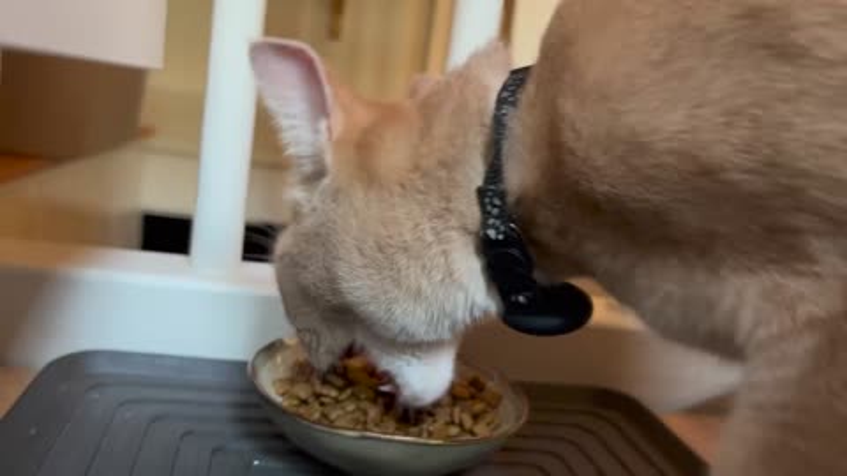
**Question:** Judging by the image, how wide do you think the black collar strap located at (512, 247) is? Measure in cm. Tell me briefly.
**Answer:** Looks like 1.6 centimeters.

**Question:** the depth at the black collar strap located at (512, 247)? Measure in cm. Tell me briefly.
**Answer:** Around 67.1 centimeters.

